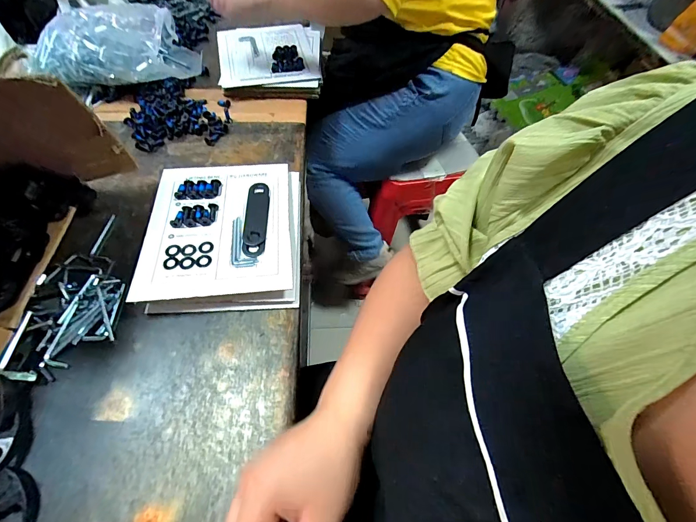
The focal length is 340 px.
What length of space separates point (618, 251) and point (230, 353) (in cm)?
38.6

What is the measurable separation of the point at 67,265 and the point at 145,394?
0.736 feet

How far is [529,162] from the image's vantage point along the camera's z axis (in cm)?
19.8

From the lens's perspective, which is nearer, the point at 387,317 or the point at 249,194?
the point at 387,317

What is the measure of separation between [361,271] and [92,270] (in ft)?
2.325

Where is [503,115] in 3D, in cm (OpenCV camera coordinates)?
(75.6, -70.8, 166.8)

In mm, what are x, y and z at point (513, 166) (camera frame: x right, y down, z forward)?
(100, -57, 206)

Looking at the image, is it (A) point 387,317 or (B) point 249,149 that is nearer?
(A) point 387,317

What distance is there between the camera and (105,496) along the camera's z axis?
33.5 centimetres

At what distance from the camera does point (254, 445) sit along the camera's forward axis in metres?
0.363

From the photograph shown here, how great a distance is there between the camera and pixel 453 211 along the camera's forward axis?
0.853 ft

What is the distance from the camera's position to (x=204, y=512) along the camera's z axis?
33.0cm

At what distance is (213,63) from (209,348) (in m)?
0.662

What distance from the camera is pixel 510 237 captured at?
0.221 m

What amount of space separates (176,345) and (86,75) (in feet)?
1.823

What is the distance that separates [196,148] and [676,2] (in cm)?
131.1

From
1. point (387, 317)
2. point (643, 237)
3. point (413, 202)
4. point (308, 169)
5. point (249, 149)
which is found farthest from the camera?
point (413, 202)

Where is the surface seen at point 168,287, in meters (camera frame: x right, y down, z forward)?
(-0.219, 0.032, 0.418)

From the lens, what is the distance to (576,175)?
199mm

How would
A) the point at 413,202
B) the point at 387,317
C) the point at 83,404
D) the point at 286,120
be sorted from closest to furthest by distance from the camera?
the point at 387,317
the point at 83,404
the point at 286,120
the point at 413,202

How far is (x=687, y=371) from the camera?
13.9cm

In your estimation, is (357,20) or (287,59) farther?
(287,59)

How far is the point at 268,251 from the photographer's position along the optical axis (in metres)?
0.453
